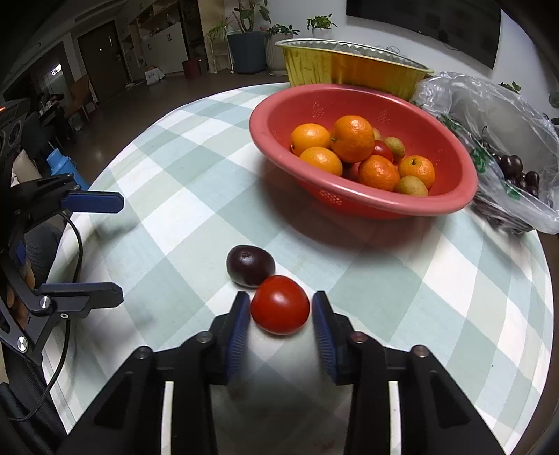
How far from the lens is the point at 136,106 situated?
1.877m

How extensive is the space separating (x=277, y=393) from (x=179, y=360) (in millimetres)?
68

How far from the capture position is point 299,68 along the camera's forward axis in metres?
0.215

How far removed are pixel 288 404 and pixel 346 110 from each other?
276mm

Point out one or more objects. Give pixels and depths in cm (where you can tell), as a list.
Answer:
- dark plum (249,265): 12.0 cm
- red colander (363,207)
- green-and-white checked tablecloth (181,196): 18.3 cm
- gold foil tray (349,74): 18.1 cm

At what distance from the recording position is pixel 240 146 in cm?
21.9

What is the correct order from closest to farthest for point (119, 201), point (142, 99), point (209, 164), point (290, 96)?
point (119, 201)
point (290, 96)
point (209, 164)
point (142, 99)

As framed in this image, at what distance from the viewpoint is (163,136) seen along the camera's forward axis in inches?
10.06

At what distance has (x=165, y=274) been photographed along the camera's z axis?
0.143 meters

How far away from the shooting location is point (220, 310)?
129 mm

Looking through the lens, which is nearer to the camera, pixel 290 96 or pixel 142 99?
pixel 290 96

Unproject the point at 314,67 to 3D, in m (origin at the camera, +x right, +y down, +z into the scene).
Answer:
(0.043, -0.216, 0.195)

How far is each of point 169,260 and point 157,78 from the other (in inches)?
163.82

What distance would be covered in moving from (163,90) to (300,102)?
3.146 metres

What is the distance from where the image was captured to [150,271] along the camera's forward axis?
144 mm

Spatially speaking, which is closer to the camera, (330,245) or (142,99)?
(330,245)

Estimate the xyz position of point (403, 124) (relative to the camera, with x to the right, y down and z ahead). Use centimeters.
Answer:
(13.7, -13.3, 18.3)

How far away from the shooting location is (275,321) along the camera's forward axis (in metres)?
0.103
